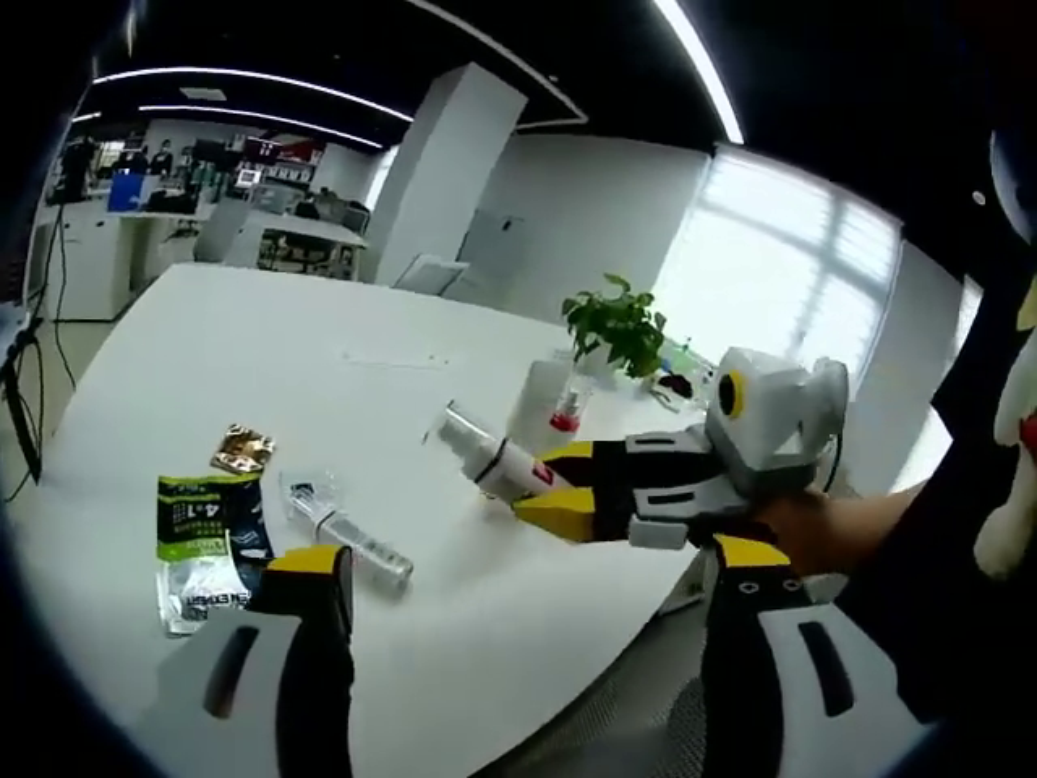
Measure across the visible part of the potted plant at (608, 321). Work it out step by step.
Real size ≈ 36.7 cm
Edges: (562, 308), (664, 337)
Apparent size = √((664 − 562)² + (337 − 308)²) = 106 px
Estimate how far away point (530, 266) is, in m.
3.24
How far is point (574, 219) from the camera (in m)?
2.94
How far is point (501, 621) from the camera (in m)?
0.25
